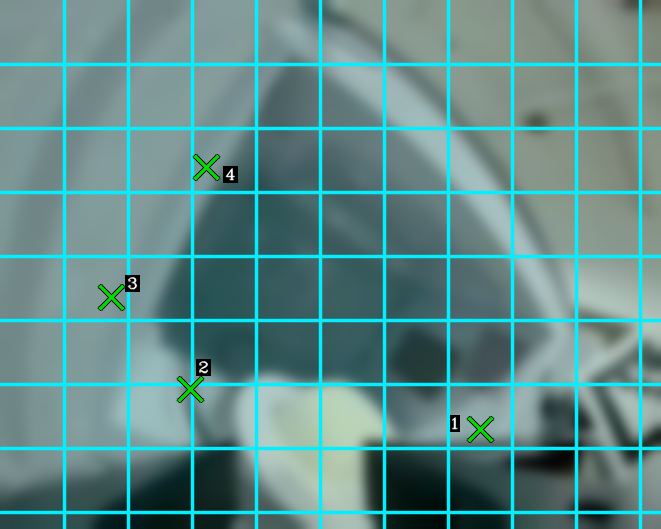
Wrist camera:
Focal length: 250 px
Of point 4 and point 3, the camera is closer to point 3.
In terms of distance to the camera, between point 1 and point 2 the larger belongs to point 1.
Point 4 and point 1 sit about 28 cm from each other.
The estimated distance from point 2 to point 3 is 9 cm.
